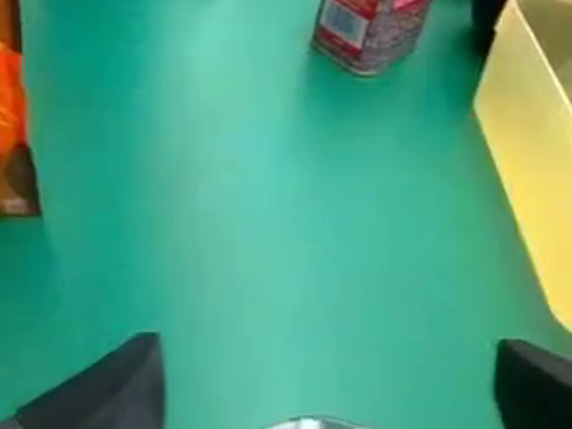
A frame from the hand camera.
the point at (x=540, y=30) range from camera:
36.0cm
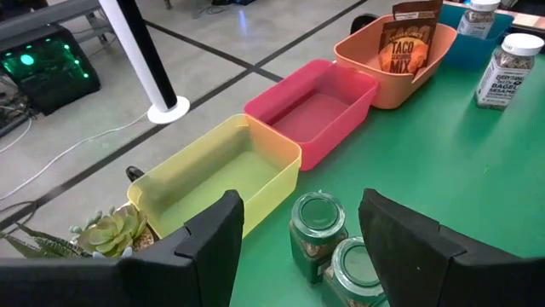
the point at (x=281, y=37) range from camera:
264.0cm
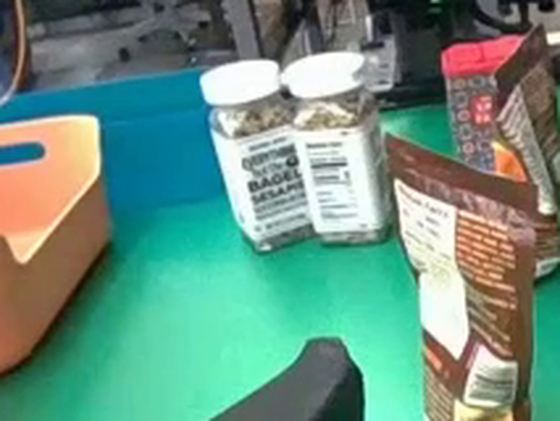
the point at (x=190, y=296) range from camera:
48.3cm
